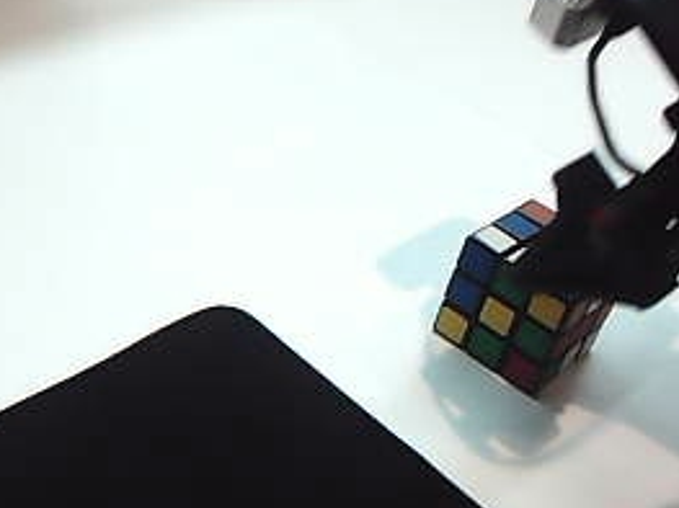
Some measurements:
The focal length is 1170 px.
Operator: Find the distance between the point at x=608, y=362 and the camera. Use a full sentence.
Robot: The estimated depth of the point at x=608, y=362 from the camera is 59.7 cm.
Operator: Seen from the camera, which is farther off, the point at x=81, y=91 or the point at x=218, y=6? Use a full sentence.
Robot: Between the point at x=81, y=91 and the point at x=218, y=6, the one lying at greater depth is the point at x=218, y=6.
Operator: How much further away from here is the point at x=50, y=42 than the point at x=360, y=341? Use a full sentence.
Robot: In this image, the point at x=50, y=42 is behind the point at x=360, y=341 by roughly 15.7 cm.
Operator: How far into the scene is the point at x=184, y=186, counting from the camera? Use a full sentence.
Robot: The estimated depth of the point at x=184, y=186 from the camera is 63.2 cm.
